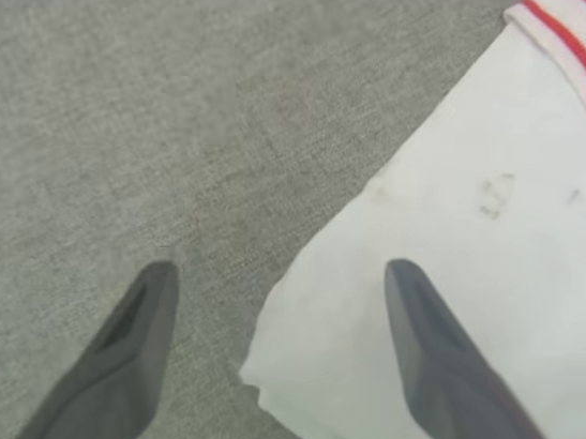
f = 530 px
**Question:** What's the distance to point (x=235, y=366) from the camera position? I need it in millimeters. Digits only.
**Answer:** 128

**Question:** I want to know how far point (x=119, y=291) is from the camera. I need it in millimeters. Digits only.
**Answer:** 133

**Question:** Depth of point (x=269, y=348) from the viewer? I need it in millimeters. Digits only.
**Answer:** 129

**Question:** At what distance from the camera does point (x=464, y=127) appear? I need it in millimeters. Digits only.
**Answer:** 140

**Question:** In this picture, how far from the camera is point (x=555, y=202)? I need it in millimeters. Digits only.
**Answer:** 135

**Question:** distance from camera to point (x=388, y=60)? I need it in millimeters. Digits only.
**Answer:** 147

